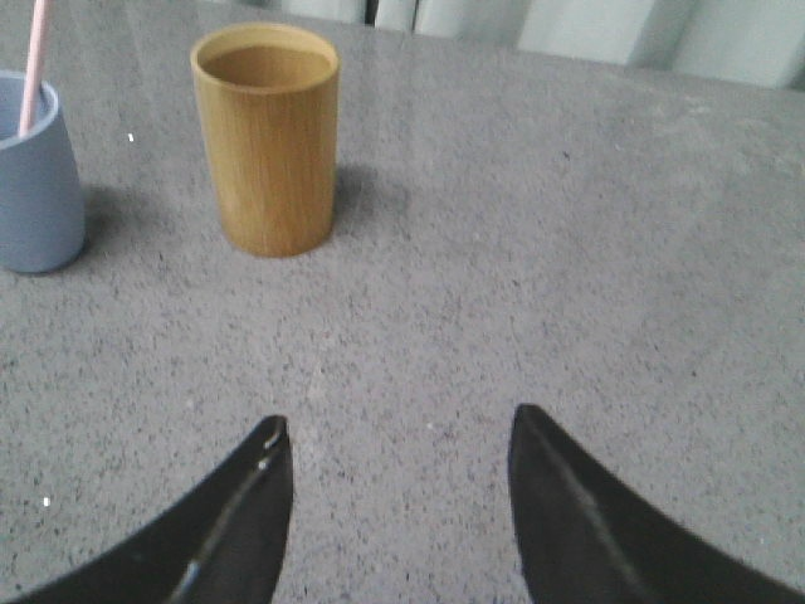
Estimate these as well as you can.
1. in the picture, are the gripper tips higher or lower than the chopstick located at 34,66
Lower.
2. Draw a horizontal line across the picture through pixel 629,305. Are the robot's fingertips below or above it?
Below.
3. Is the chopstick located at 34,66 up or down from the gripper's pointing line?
Up.
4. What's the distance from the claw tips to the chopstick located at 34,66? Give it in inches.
12.5in.
